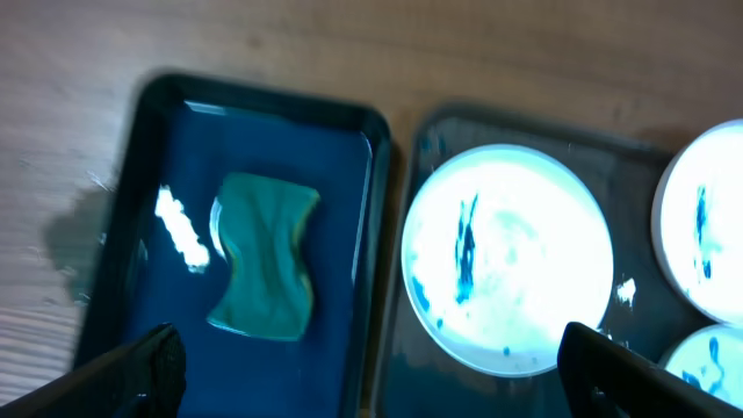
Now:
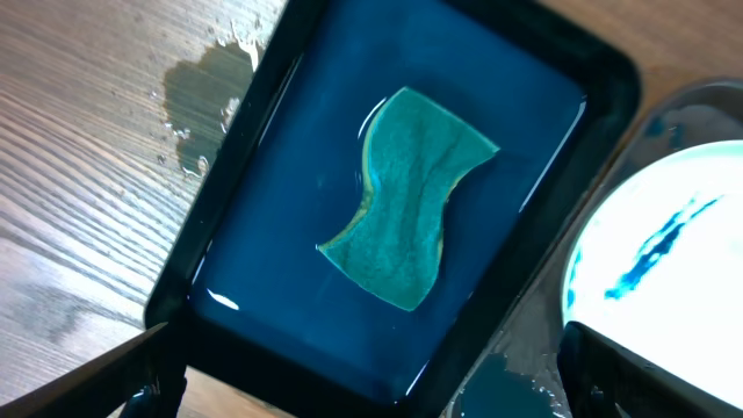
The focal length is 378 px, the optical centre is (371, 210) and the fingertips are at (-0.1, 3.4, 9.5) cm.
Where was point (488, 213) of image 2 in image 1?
[336, 242]
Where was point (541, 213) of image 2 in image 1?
[371, 223]
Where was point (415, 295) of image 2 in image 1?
[296, 324]
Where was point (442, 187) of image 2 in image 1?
[282, 232]
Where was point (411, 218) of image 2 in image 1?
[270, 264]
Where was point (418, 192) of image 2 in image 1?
[269, 243]
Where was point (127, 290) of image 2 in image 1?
out of view
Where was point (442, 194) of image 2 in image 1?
[284, 236]
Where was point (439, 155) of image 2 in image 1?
[273, 211]
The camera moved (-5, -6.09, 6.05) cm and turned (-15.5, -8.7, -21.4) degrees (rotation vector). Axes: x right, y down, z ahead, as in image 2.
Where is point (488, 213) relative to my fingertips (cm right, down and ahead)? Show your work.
In image 1: (336, 242)
Lens distortion: small
Without the rotation = (336, 242) rotated by (15.5, 8.7, 21.4) degrees = (402, 137)
Shift in x = 402 − 488 = -86 px
Pixels from centre = 402 − 371 = 31 px
Depth = (focal length × move right − pixels from centre × move ahead) ÷ shift = (378 × (-5) − 31 × 6.05) ÷ (-86) = (-1890 − 187.55) ÷ (-86) = -2077.55 ÷ (-86) = 24.2 cm
Right of the camera = (x − centre x) × depth ÷ focal length = (488 − 371) × 24.2 ÷ 378 = 7.5 cm
Down from the camera = (y − centre y) × depth ÷ focal length = (213 − 210) × 24.2 ÷ 378 = 0.2 cm
Offset = (right, down, depth) − fingertips = (7.5, 0.2, 24.2) − (-0.1, 3.4, 9.5) = (7.6, -3.2, 14.7) cm
Between the fingers? no
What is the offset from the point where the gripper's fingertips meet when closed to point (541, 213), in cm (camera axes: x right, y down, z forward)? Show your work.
In image 1: (371, 223)
Lens distortion: small
Without the rotation = (371, 223) rotated by (15.5, 8.7, 21.4) degrees = (443, 131)
Shift in x = 443 − 541 = -98 px
Pixels from centre = 443 − 371 = 72 px
Depth = (focal length × move right − pixels from centre × move ahead) ÷ shift = (378 × (-5) − 72 × 6.05) ÷ (-98) = (-1890 − 435.6) ÷ (-98) = -2325.6 ÷ (-98) = 23.7 cm
Right of the camera = (x − centre x) × depth ÷ focal length = (541 − 371) × 23.7 ÷ 378 = 10.7 cm
Down from the camera = (y − centre y) × depth ÷ focal length = (213 − 210) × 23.7 ÷ 378 = 0.2 cm
Offset = (right, down, depth) − fingertips = (10.7, 0.2, 23.7) − (-0.1, 3.4, 9.5) = (10.8, -3.2, 14.2) cm
Between the fingers? no
